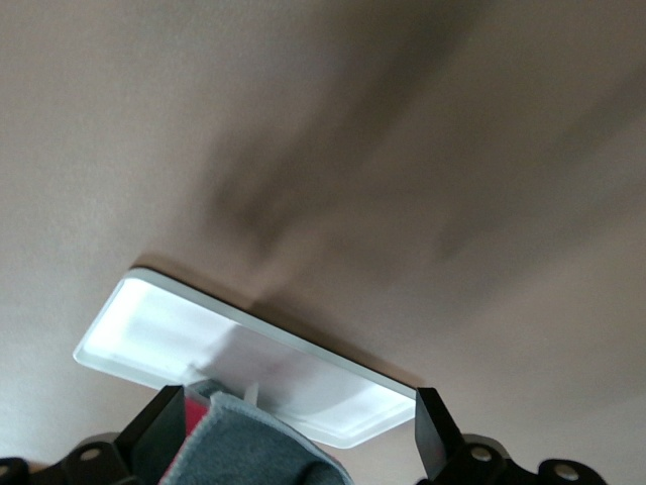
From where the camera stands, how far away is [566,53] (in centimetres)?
14.1

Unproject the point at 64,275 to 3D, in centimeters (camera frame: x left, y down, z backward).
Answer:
(14.6, 1.6, -21.7)

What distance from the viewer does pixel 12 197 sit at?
18.2 cm

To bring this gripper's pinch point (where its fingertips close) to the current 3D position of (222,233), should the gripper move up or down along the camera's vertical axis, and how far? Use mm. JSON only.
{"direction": "up", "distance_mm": 69}

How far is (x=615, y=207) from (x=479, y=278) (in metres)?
0.072

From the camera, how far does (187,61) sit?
14.2 centimetres

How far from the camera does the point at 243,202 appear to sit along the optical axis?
0.605 ft

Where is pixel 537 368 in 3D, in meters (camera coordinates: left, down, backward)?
(-0.154, 0.088, -0.282)

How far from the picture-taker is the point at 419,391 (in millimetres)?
144

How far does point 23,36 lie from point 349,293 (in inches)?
7.12

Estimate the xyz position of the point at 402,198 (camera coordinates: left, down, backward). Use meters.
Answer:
(-0.036, -0.023, -0.183)

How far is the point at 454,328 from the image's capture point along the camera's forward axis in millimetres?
250

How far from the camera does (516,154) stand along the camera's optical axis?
6.60 inches

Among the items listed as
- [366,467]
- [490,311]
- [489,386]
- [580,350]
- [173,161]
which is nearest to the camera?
[173,161]

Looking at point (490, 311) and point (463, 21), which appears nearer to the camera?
point (463, 21)

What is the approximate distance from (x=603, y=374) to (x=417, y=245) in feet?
0.667

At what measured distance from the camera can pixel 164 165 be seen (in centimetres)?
17.1

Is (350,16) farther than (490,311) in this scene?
No

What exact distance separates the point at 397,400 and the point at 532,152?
0.699 feet

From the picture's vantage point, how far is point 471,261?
0.690 feet

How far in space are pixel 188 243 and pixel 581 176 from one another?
0.625ft

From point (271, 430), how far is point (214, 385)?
111 millimetres

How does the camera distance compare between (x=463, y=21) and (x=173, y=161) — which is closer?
(x=463, y=21)

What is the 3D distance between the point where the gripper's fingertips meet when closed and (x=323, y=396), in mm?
146

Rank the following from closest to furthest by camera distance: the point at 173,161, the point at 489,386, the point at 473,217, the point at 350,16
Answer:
the point at 350,16
the point at 173,161
the point at 473,217
the point at 489,386

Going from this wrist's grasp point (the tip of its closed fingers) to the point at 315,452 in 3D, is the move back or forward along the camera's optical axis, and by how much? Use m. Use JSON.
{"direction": "forward", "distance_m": 0.039}

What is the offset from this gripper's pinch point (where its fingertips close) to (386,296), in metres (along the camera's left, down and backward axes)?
(-0.045, -0.033, -0.065)
